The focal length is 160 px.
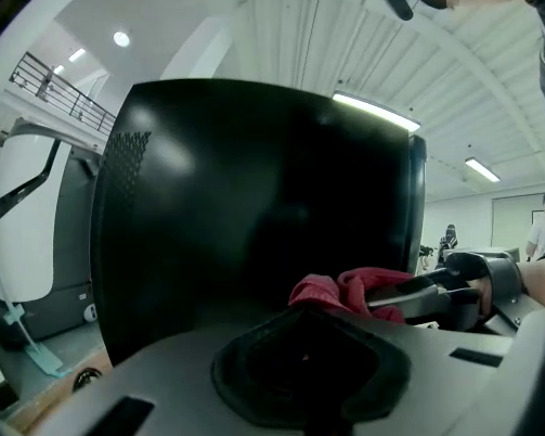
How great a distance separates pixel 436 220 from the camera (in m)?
3.622

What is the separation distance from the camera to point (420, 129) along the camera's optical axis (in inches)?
69.65

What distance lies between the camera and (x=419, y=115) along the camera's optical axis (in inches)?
60.34

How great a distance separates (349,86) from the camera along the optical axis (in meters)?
1.602

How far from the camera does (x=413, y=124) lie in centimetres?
142.9

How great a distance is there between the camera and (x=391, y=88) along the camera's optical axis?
1.365 metres

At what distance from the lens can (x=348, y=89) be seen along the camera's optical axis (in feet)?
5.451

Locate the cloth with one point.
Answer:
(345, 285)

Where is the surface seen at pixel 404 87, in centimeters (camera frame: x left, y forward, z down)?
(-149.6, 125.7, -162.5)

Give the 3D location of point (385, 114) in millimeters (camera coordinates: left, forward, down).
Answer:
(-1296, 1489, -1283)

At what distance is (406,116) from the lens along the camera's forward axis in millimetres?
1409
